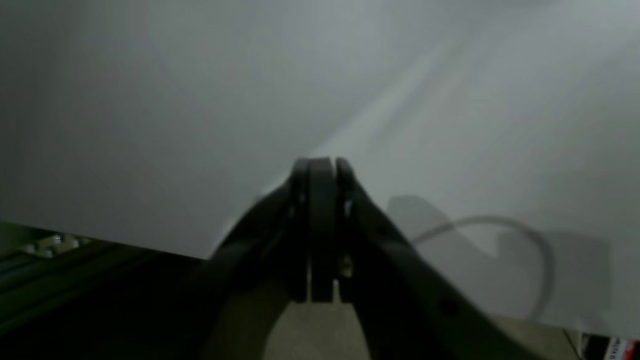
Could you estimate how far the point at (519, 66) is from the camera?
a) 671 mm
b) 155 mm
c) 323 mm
b
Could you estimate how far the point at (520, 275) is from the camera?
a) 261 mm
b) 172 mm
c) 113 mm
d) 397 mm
b
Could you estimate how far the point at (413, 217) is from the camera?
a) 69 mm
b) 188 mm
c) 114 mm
b
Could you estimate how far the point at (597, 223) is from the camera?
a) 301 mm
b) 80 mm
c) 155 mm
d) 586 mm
c
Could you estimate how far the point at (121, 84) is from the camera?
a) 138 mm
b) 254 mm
b
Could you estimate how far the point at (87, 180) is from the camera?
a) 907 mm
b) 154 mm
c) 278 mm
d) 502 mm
c
